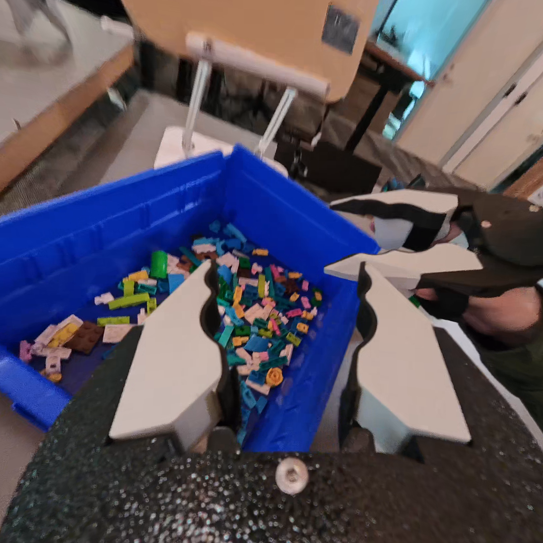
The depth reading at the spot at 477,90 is 11.5 feet.
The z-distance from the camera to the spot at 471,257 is 0.6 feet.
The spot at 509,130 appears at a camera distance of 12.7 feet.
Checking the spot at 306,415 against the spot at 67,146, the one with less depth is the spot at 306,415.
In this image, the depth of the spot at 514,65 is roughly 10.9 feet.
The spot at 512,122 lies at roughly 12.4 feet from the camera.
